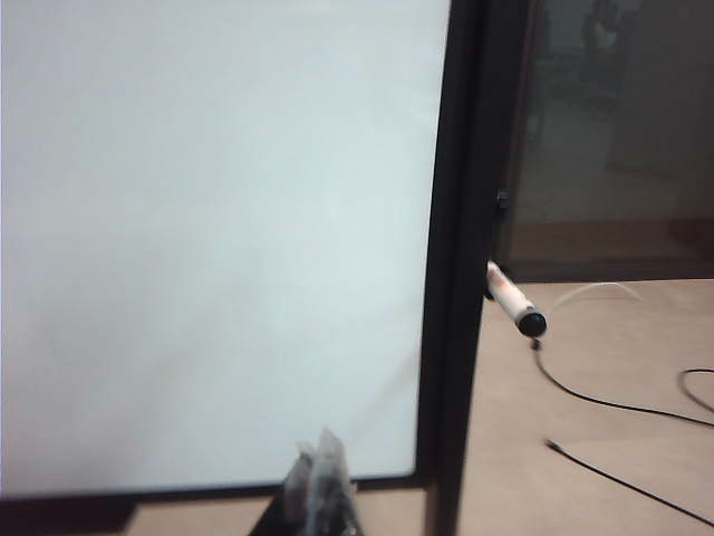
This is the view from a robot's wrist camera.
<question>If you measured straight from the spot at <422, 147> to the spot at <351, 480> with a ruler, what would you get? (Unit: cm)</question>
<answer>26.0 centimeters.</answer>
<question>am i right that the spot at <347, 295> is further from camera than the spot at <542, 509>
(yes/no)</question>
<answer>No.</answer>
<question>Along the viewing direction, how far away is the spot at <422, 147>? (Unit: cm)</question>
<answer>29.3 centimeters.</answer>
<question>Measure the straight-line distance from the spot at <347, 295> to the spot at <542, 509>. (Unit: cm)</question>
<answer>106.3 centimeters.</answer>
